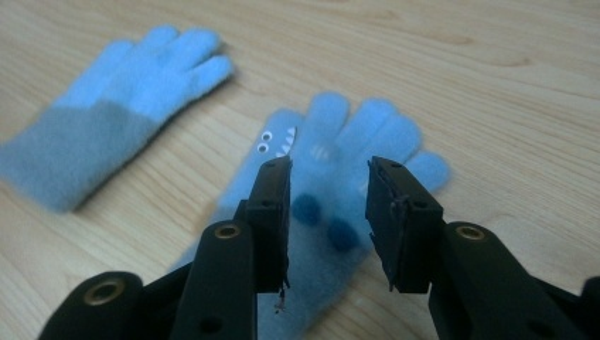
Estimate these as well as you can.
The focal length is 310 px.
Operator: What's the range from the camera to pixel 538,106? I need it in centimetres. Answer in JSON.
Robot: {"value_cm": 16.0}
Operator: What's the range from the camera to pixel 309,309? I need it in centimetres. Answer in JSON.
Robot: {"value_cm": 12.4}
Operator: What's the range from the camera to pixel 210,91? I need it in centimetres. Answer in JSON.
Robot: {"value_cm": 18.0}
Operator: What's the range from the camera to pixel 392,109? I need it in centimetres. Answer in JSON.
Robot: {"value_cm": 16.3}
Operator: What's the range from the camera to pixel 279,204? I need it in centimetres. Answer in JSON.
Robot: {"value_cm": 7.5}
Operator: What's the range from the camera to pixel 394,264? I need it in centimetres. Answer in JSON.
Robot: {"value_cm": 7.5}
